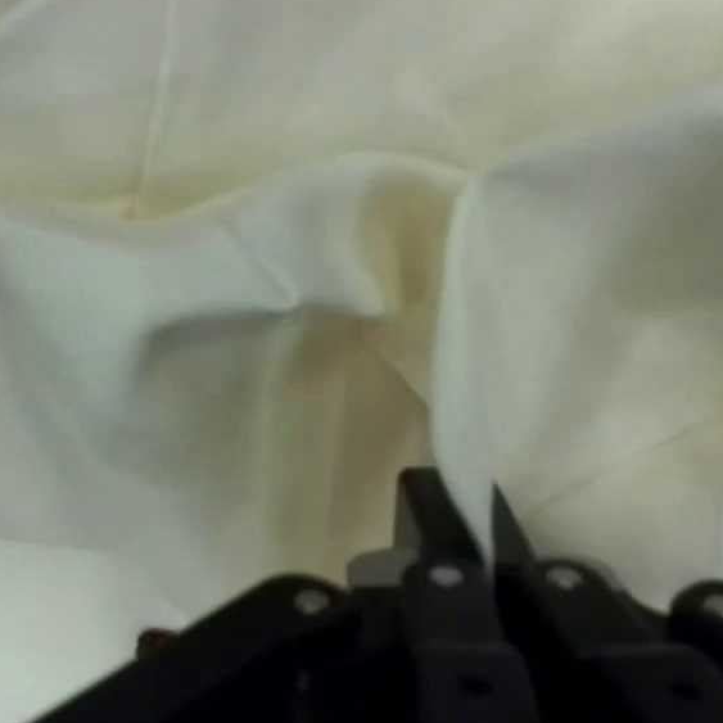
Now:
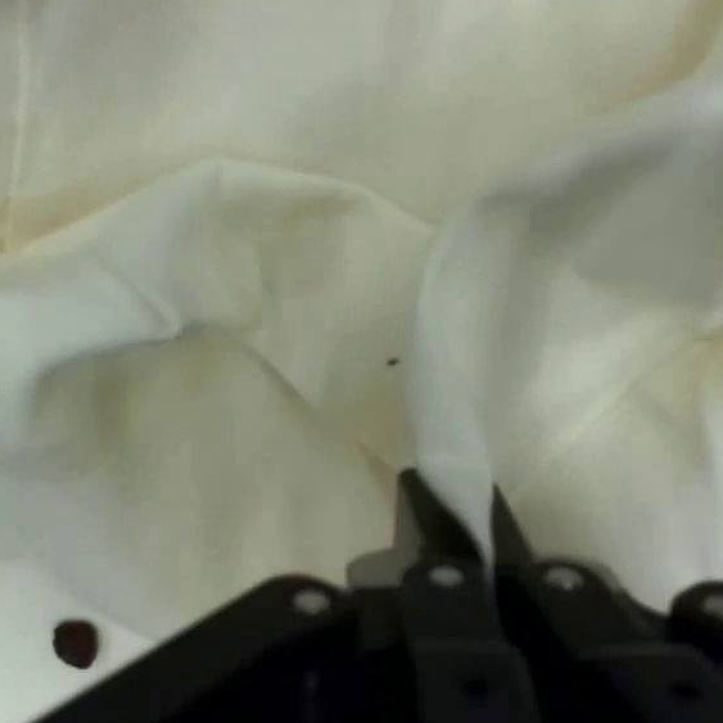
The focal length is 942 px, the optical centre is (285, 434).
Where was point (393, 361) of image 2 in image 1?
hidden
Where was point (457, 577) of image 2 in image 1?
on the gripper
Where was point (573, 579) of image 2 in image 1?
on the gripper
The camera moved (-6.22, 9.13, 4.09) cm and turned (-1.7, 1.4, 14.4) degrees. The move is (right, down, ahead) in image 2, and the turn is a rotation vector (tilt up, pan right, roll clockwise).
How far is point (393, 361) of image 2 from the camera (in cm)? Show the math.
In image 1: hidden, so can't triangulate
Estimated depth ≈ 19.6 cm
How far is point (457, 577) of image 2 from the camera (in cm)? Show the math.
In image 1: it moves with the camera, so can't triangulate
Estimated depth ≈ 12.6 cm
